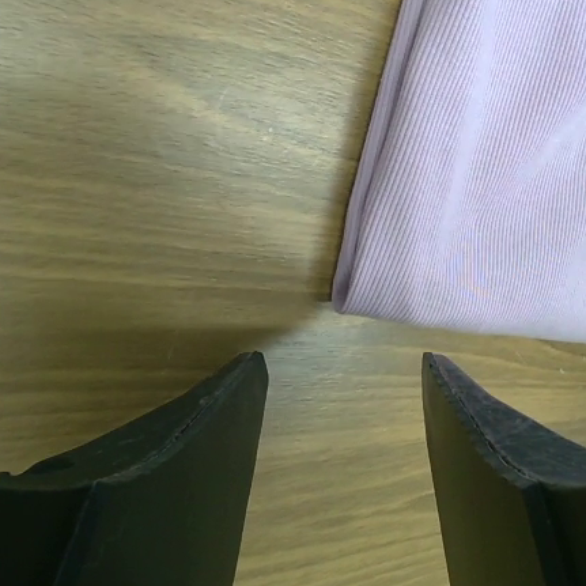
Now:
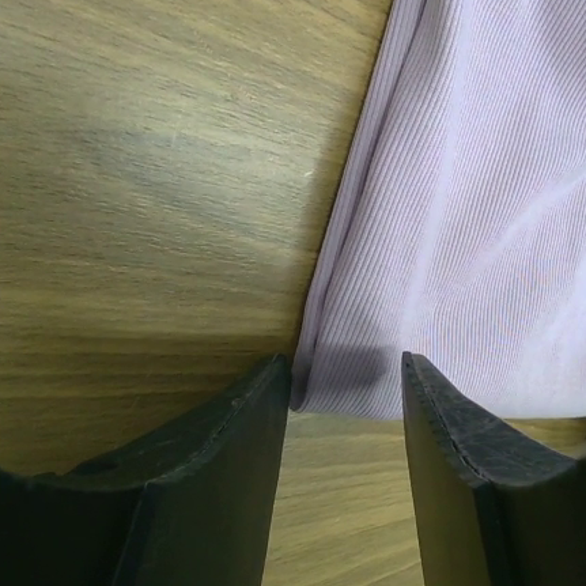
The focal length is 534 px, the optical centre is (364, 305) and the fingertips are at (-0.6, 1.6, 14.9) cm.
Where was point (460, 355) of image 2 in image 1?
[501, 268]
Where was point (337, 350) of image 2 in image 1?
[377, 253]
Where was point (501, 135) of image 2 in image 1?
[540, 41]
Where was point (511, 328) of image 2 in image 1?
[556, 243]
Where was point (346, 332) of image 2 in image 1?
[385, 234]
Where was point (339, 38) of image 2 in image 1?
out of view
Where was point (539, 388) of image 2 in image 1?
out of view
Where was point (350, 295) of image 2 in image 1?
[387, 199]
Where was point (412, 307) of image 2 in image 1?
[450, 217]
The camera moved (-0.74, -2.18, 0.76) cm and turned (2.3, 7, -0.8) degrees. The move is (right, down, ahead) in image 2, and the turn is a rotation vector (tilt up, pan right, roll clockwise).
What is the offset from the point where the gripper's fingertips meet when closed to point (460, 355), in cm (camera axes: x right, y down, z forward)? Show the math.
Match in image 1: (501, 268)
Lens distortion: small
Without the rotation = (501, 268) rotated by (-2.3, -7, 0.8) degrees = (433, 292)
Disparity in y = 292 - 355 = -63 px
Pixels from centre = 292 - 305 = -13 px
Depth = (focal length × move down - pixels from centre × move ahead) / disparity = (534 × (-2.18) - (-13) × 0.76) / (-63) = (-1164.12 - (-9.88)) / (-63) = -1154.24 / (-63) = 18.3 cm
Right of the camera = (x - centre x) × depth / focal length = (460 - 364) × 18.3 / 534 = 3.3 cm
Down from the camera = (y - centre y) × depth / focal length = (355 - 305) × 18.3 / 534 = 1.7 cm
From the fingertips = (right, down, depth) - fingertips = (3.3, 1.7, 18.3) - (-0.6, 1.6, 14.9) = (3.9, 0.1, 3.4) cm
Between the fingers? no
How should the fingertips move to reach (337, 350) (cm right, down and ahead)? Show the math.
Match in image 1: (377, 253)
Lens distortion: small
Without the rotation = (377, 253) rotated by (-2.3, -7, 0.8) degrees = (312, 274)
Disparity in y = 274 - 350 = -76 px
Pixels from centre = 274 - 305 = -31 px
Depth = (focal length × move down - pixels from centre × move ahead) / disparity = (534 × (-2.18) - (-31) × 0.76) / (-76) = (-1164.12 - (-23.56)) / (-76) = -1140.56 / (-76) = 15.0 cm
Right of the camera = (x - centre x) × depth / focal length = (337 - 364) × 15.0 / 534 = -0.8 cm
Down from the camera = (y - centre y) × depth / focal length = (350 - 305) × 15.0 / 534 = 1.3 cm
From the fingertips = (right, down, depth) - fingertips = (-0.8, 1.3, 15.0) - (-0.6, 1.6, 14.9) = (-0.2, -0.3, 0.1) cm
Between the fingers? yes
